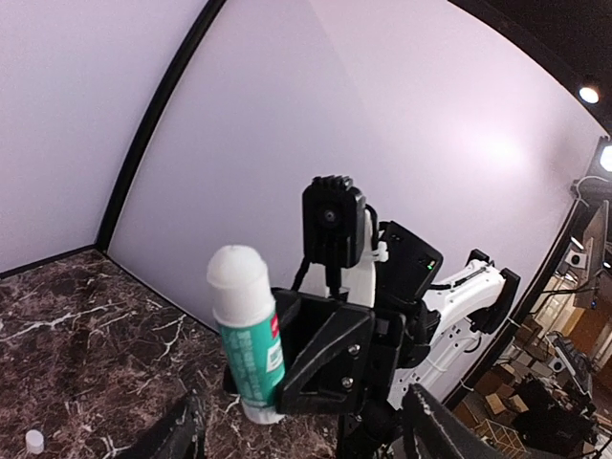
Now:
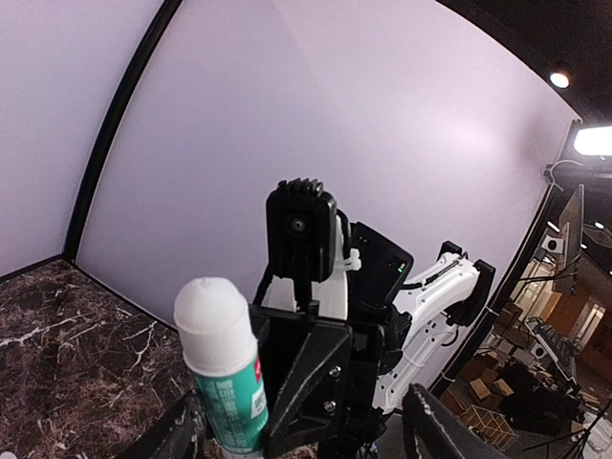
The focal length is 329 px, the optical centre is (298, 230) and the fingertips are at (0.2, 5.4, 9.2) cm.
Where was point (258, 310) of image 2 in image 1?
[293, 293]
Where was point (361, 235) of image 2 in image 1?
[395, 234]
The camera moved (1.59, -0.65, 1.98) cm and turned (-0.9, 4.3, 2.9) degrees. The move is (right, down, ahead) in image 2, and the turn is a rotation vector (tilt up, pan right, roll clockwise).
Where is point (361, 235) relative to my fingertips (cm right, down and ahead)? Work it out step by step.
In image 1: (395, 234)
Lens distortion: too large to triangulate
Depth by eye ~ 25.8 cm
Right of the camera ~ 5.1 cm
Down from the camera ~ 0.4 cm
From the fingertips = (right, down, depth) - fingertips = (5.1, 0.4, 25.8) - (0.2, 5.4, 9.2) = (4.9, -5.0, 16.6) cm
Would closing now pinch that exact spot? no
